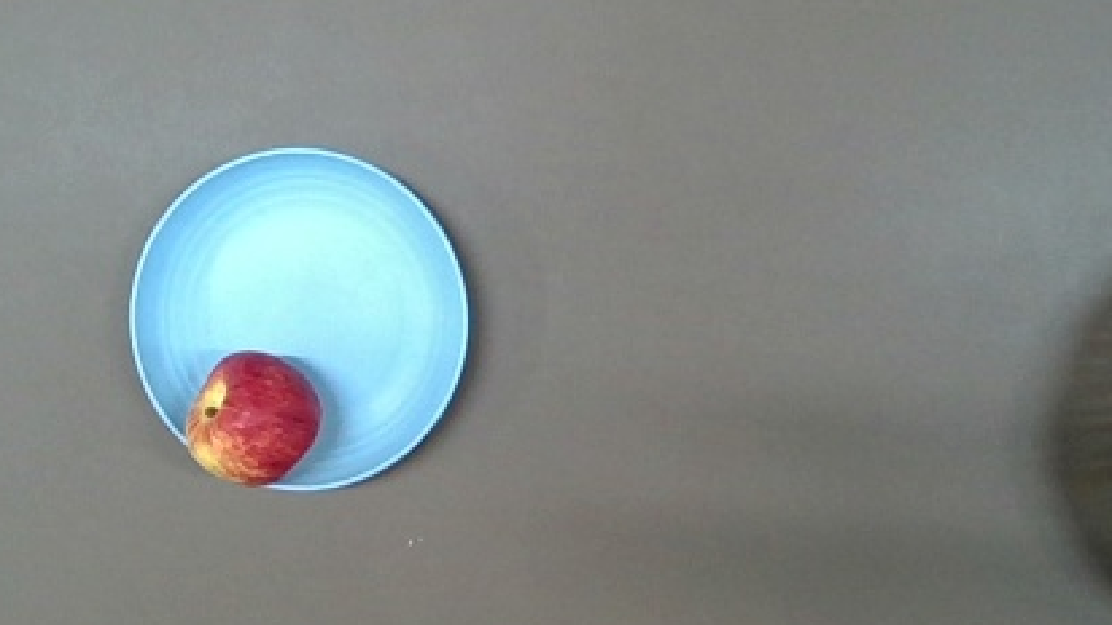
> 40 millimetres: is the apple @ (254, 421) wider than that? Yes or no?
yes
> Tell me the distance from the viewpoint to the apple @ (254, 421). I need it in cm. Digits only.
57.2
